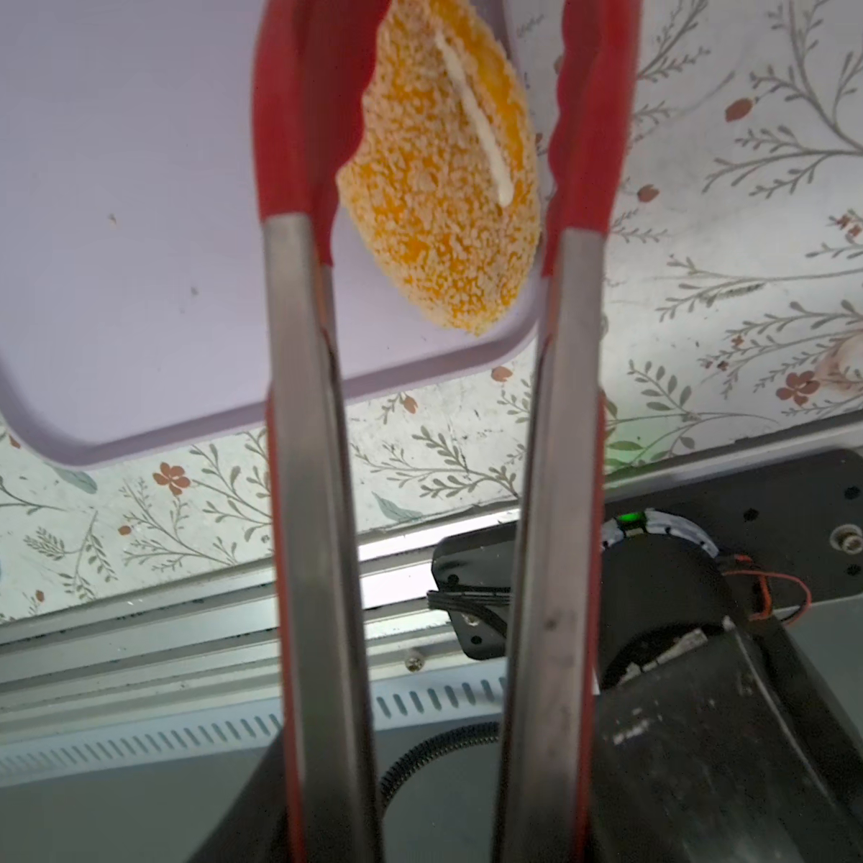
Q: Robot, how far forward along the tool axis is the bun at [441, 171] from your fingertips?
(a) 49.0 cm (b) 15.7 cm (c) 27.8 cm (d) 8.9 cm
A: d
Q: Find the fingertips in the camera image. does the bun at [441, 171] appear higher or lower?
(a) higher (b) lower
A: a
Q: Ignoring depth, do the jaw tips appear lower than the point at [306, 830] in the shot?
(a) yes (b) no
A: b
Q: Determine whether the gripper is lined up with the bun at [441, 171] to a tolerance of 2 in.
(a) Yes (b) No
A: b
